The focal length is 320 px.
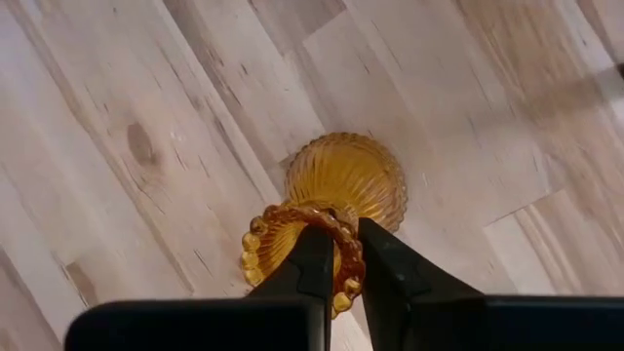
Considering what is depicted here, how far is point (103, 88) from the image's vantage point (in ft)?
0.669

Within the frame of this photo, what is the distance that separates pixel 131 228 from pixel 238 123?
0.107 metres

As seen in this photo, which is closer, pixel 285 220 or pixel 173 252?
pixel 285 220

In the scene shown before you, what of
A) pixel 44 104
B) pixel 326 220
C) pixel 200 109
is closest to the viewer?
pixel 326 220

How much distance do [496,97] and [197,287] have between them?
0.208 meters

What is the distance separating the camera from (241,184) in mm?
191

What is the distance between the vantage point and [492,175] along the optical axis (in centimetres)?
16.0

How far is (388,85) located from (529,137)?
0.242 feet

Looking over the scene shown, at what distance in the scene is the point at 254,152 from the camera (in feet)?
0.611

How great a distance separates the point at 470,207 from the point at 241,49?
15.3 centimetres

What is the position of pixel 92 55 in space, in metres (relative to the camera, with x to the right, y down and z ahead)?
(-0.147, -0.079, 0.203)

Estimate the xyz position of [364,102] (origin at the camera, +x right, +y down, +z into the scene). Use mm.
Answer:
(24, -39, 169)

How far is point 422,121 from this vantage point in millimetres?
164

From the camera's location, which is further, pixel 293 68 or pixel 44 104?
pixel 44 104

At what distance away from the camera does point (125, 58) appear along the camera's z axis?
19.8 centimetres

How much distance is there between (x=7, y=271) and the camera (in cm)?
24.3

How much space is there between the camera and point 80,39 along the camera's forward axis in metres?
0.203

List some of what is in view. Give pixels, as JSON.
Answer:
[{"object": "amber holder", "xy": [336, 199]}]
